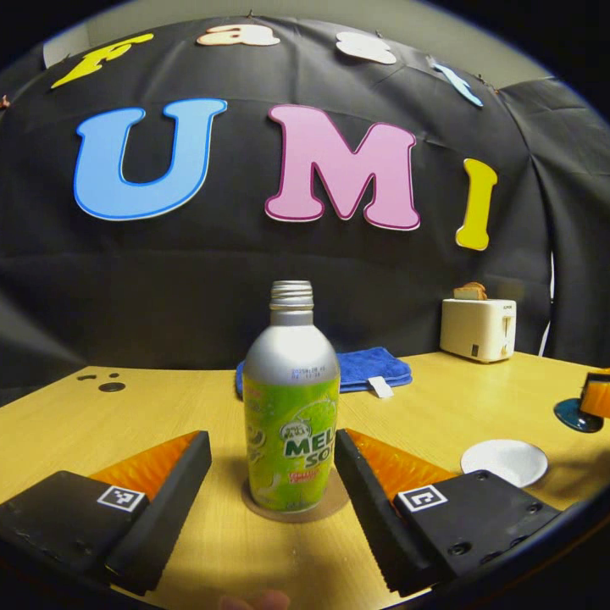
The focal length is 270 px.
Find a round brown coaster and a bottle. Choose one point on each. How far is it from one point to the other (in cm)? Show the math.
Round brown coaster: pixel (337, 503), depth: about 16.3 cm
Bottle: pixel (292, 407), depth: about 14.5 cm
Gap across the image: about 12.5 cm
Depth gap = 16.3 - 14.5 = 1.8 cm
Distance = sqrt(gap across the image^2 + depth gap^2) = sqrt(12.5^2 + 1.8^2) = 12.6 cm
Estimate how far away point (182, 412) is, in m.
0.370
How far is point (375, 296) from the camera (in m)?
0.567
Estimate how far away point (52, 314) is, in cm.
45.0
